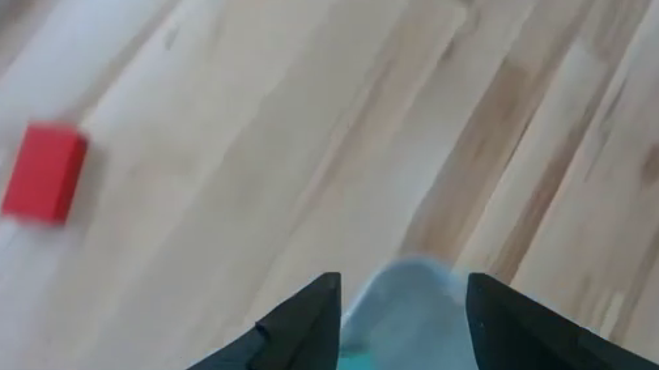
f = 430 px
Lining up the fingers on the red block seen at column 54, row 145 means moving them 209 millimetres to the left and 10 millimetres up.
For the fingertips to be even with the red block seen at column 54, row 145, the arm must advance 164 millimetres.
